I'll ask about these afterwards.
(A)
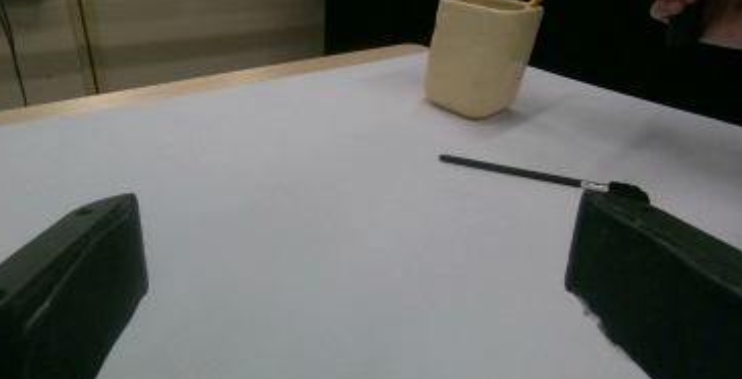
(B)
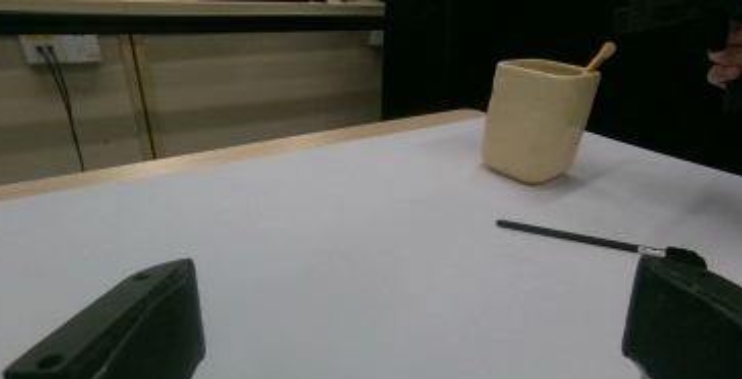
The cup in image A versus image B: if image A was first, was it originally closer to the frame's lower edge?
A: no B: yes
A
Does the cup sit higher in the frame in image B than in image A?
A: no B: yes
A
